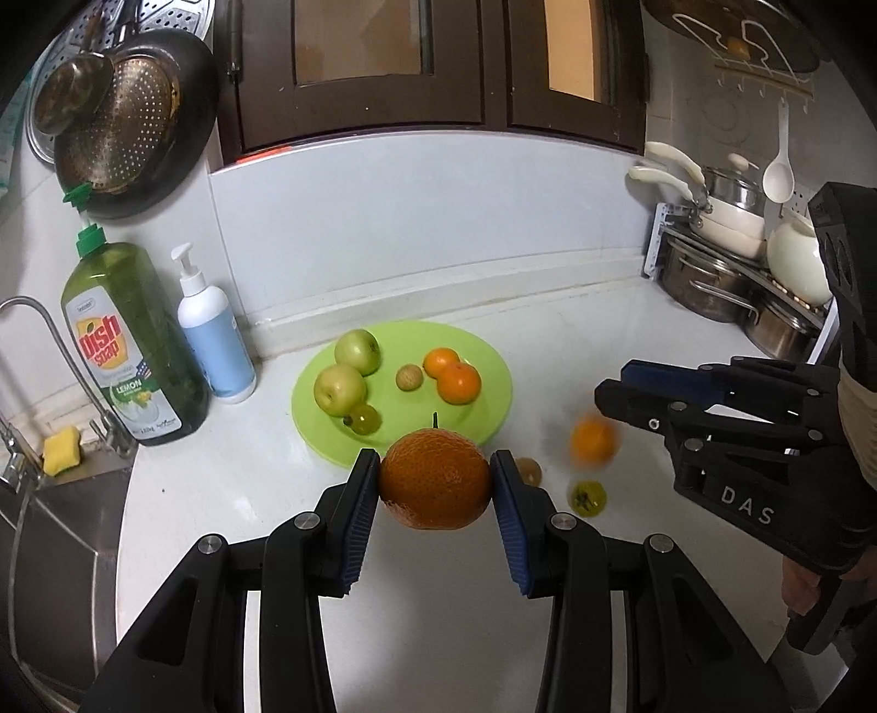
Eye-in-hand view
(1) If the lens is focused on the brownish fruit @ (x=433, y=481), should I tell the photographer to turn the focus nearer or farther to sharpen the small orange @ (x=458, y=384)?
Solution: farther
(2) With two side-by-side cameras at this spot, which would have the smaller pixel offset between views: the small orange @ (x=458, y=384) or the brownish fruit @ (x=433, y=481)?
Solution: the small orange
